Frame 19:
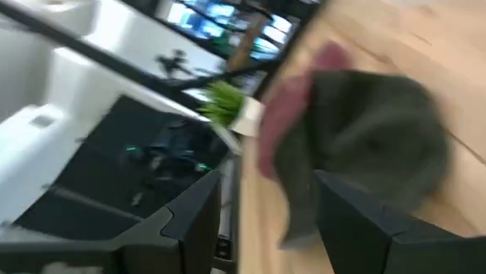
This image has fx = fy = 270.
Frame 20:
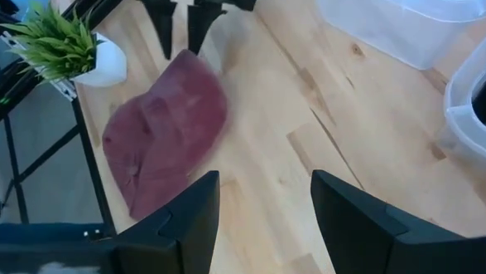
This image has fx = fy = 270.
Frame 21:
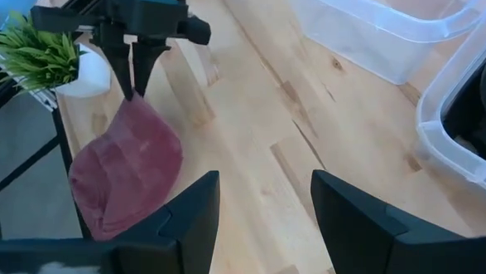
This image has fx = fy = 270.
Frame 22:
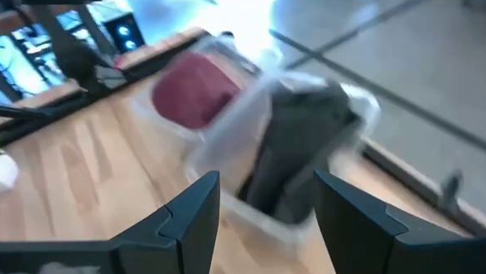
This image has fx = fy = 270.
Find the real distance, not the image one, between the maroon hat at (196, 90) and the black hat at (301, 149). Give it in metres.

0.253

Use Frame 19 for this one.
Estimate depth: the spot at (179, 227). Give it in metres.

0.064

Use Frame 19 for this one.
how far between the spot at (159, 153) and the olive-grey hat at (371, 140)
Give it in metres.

0.790

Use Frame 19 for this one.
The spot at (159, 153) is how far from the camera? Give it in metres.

0.941

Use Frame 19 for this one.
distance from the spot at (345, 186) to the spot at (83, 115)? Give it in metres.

4.094

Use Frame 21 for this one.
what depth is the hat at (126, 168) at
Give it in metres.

0.377

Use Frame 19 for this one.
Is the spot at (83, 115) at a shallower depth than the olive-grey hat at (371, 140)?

No.

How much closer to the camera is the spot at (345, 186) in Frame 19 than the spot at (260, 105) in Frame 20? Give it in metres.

0.288

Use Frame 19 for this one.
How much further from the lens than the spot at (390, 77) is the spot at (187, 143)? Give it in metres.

0.758

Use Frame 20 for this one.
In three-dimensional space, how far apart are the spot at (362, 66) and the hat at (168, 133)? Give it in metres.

0.271

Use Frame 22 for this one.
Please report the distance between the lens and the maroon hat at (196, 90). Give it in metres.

0.501

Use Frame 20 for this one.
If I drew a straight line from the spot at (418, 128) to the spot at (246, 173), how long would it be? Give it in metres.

0.209

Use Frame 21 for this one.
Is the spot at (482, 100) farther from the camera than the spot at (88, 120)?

No.

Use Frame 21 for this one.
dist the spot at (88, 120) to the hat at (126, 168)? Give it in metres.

0.182

